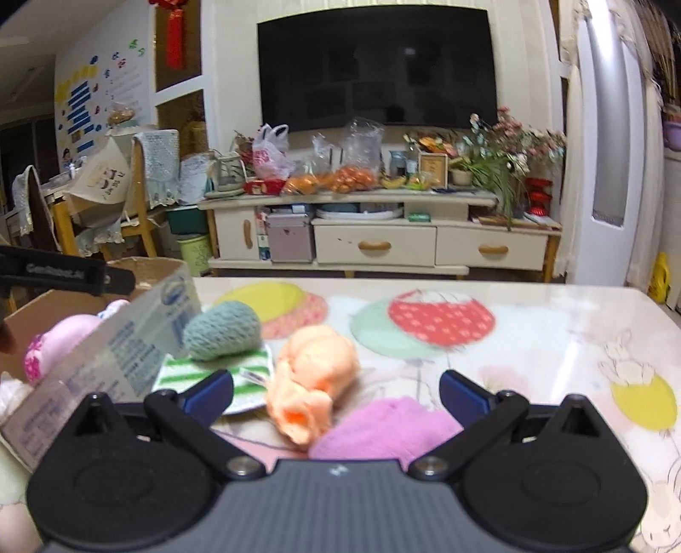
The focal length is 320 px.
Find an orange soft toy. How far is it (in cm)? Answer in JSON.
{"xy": [318, 363], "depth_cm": 23.1}
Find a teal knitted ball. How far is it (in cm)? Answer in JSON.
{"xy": [228, 329], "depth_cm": 26.9}
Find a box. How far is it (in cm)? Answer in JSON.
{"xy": [119, 360], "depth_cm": 22.7}
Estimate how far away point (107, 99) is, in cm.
141.3
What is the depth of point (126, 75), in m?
1.318
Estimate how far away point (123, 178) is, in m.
1.177
